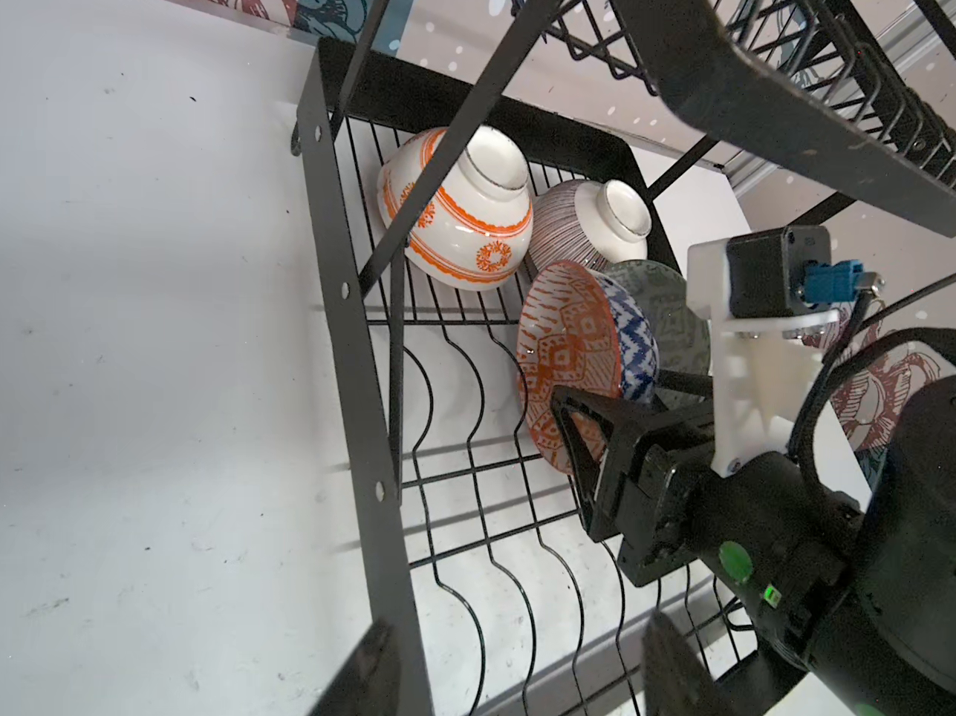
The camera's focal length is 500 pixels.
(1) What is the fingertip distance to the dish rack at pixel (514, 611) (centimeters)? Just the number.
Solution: 22.0
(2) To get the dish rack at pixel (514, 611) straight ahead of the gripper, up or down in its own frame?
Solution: down
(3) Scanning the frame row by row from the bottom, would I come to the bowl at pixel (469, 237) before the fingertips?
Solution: no
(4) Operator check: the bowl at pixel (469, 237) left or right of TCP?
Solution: left
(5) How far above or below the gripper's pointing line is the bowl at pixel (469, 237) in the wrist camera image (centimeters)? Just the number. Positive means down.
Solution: -0.6
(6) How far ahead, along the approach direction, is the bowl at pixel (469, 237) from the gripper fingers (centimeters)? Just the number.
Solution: 24.6
